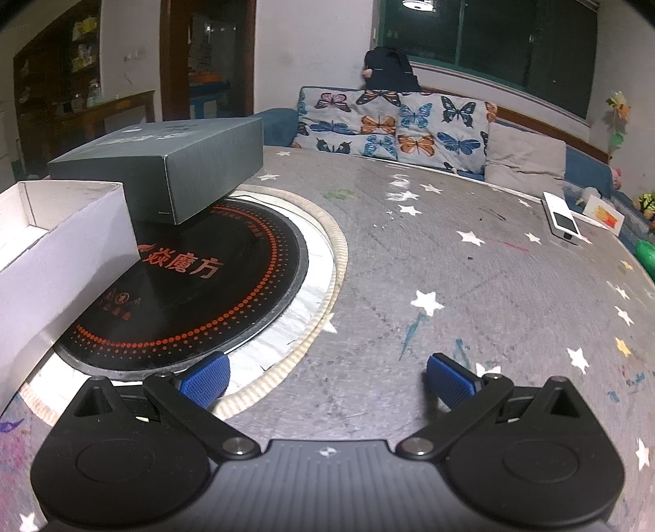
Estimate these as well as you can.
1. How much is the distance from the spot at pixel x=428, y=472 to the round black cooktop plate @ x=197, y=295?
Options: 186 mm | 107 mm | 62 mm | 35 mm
186 mm
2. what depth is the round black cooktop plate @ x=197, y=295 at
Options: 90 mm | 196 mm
196 mm
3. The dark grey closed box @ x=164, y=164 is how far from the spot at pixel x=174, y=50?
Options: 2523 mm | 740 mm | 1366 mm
2523 mm
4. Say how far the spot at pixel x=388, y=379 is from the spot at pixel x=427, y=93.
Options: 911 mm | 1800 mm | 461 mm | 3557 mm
1800 mm
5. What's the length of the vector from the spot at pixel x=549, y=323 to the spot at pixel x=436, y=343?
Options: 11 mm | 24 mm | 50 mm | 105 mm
105 mm
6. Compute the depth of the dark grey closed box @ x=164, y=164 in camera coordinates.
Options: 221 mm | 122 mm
221 mm
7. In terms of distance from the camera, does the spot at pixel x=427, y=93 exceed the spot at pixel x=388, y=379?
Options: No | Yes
Yes
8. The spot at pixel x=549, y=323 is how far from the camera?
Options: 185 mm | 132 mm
185 mm
